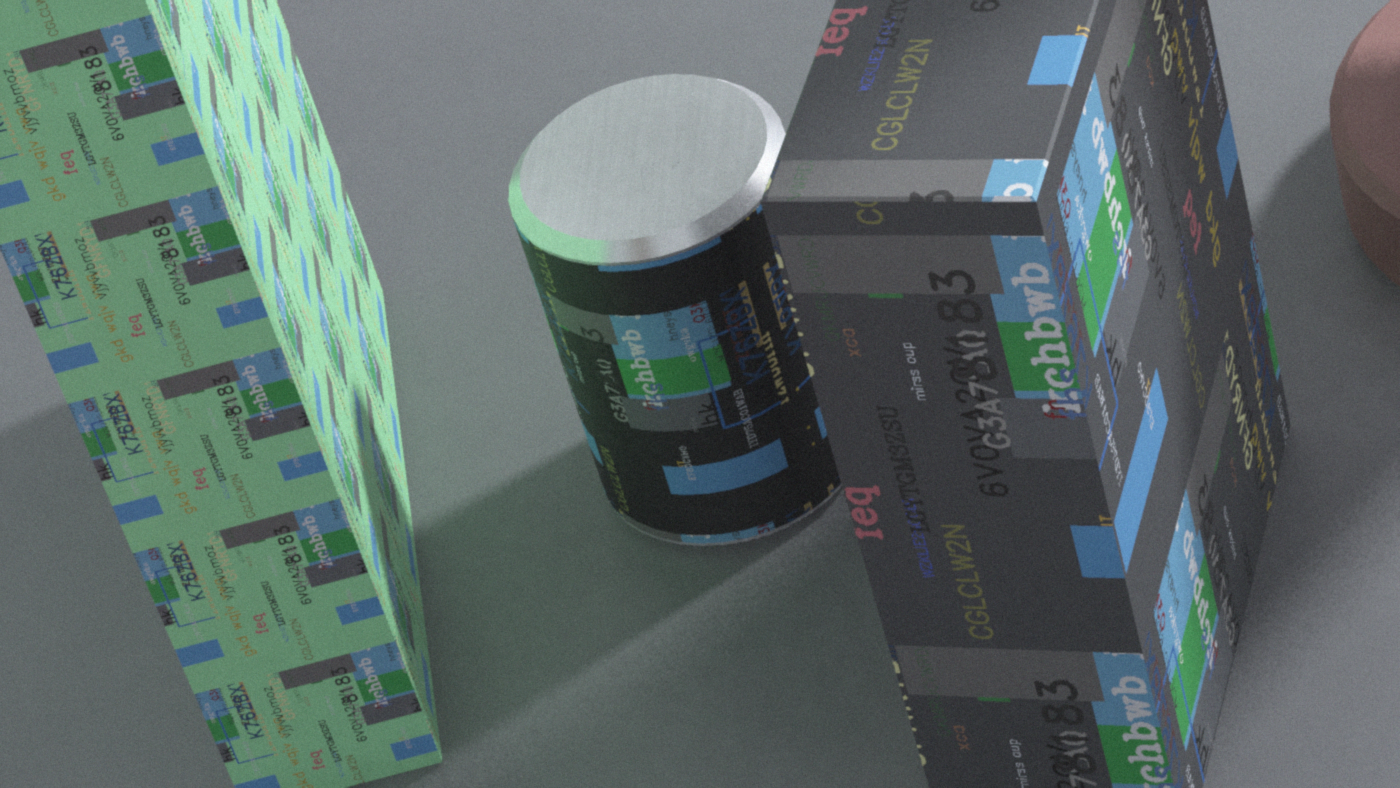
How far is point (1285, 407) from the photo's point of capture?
120.1 cm

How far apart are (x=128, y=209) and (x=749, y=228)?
17.7 centimetres

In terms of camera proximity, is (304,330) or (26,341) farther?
(26,341)

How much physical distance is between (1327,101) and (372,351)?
282mm

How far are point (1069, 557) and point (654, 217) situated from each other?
6.64 inches

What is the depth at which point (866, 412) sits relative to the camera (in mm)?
1029

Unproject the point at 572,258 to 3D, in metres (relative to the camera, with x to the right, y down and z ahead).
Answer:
(-0.032, -0.034, 1.158)

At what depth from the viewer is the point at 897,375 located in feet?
3.340

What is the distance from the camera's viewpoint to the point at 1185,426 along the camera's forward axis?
3.601 ft

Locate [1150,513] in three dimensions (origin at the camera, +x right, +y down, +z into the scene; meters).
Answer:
(0.106, 0.028, 1.067)

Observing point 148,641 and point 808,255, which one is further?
point 148,641

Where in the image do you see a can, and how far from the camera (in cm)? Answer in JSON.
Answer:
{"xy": [675, 307], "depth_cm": 116.2}

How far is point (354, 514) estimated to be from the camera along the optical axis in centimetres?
114.3

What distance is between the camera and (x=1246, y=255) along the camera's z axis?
1.156m

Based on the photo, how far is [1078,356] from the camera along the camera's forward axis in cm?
100.4

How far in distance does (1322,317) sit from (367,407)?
10.24 inches

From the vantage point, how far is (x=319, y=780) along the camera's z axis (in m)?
1.185
